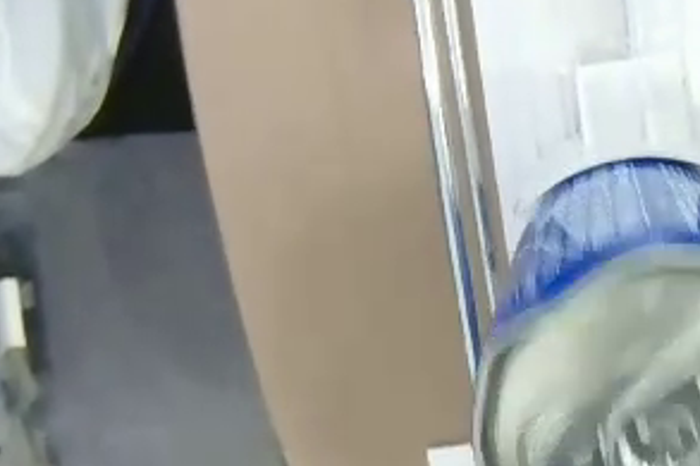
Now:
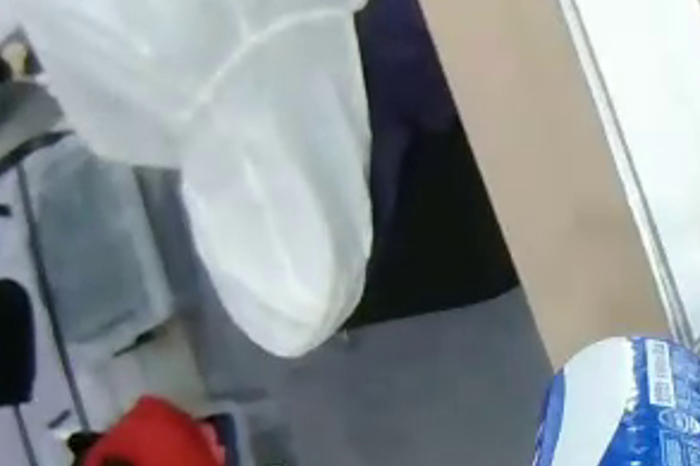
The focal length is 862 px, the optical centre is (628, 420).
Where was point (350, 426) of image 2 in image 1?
[102, 234]
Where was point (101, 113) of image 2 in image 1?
out of view
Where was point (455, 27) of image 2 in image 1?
out of view
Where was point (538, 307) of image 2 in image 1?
[247, 285]
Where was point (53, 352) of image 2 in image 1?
out of view
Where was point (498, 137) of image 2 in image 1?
out of view
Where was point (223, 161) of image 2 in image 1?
out of view
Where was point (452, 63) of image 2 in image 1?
out of view
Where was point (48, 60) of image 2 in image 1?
out of view
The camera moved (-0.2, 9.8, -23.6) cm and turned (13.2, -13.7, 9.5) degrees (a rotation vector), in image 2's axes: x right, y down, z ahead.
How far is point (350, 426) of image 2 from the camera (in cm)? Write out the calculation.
In image 1: (102, 234)
Lens distortion: too large to triangulate
Depth by eye ≈ 150.7 cm
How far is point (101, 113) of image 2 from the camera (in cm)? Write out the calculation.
In image 1: out of view, so can't triangulate
Depth by eye ≈ 90.1 cm
